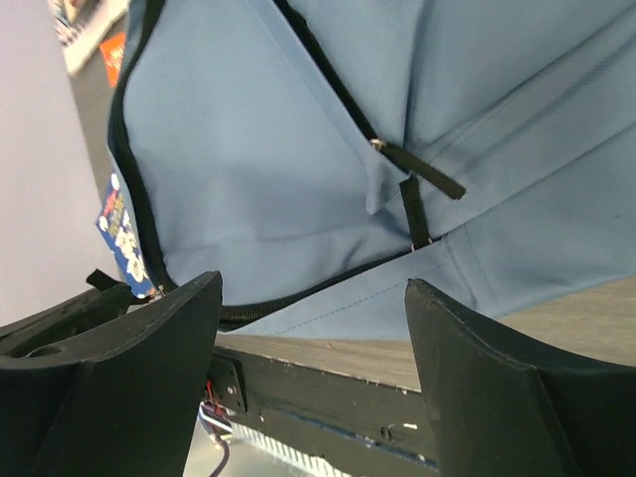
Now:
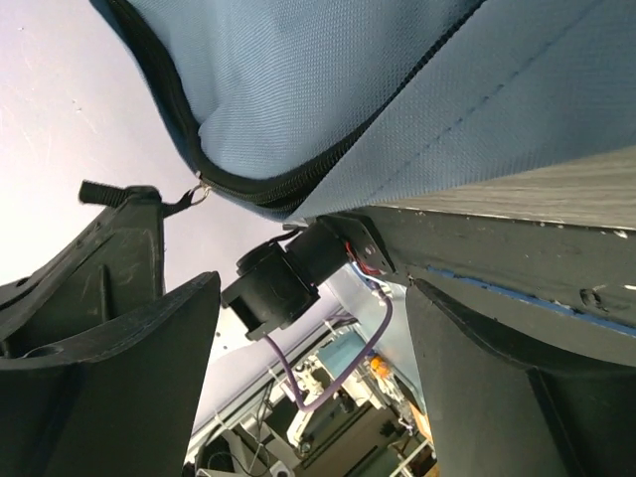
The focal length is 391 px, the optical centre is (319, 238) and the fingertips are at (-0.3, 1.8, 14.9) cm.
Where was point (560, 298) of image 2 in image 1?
[369, 434]
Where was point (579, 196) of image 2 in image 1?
[389, 367]
